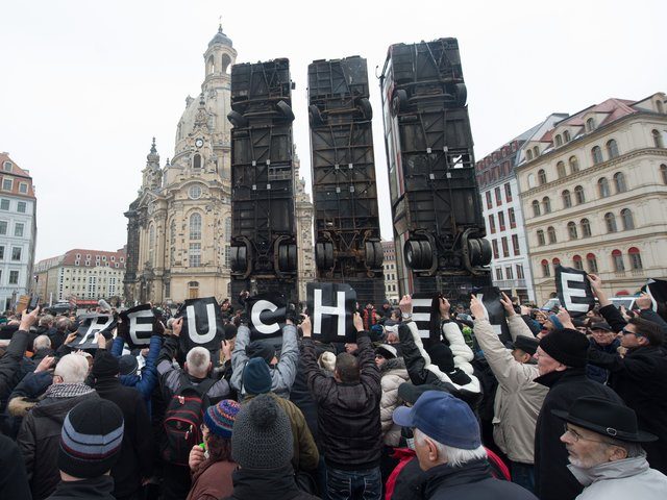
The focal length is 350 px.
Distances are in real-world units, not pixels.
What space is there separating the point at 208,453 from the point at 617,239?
33.4 metres

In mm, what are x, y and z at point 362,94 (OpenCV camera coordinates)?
(1280, -6957, 15609)

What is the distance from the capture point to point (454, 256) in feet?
44.2

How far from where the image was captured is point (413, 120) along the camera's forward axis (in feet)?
47.4

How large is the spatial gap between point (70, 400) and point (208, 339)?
2.11 m

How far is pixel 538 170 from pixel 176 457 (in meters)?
37.5

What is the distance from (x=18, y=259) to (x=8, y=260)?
89 cm

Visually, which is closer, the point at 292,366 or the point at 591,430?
the point at 591,430

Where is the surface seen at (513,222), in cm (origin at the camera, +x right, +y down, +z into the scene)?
(1855, -285, 3606)

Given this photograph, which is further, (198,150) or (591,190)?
(198,150)

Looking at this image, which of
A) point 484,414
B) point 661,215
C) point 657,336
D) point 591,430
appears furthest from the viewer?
point 661,215

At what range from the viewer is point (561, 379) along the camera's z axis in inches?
112

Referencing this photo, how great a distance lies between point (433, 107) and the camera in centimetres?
1440

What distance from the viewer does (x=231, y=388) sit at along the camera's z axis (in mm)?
3543

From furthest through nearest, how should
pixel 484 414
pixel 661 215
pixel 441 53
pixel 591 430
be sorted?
1. pixel 661 215
2. pixel 441 53
3. pixel 484 414
4. pixel 591 430

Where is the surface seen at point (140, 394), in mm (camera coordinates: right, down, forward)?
(-1865, 1393, 3373)

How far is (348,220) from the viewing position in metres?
15.1

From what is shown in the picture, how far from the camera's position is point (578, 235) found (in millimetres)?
29859

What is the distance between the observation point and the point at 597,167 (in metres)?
27.9

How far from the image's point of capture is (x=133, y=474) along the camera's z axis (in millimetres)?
3121

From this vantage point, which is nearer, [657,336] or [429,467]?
[429,467]

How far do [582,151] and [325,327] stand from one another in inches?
1322

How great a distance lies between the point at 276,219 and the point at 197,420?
497 inches
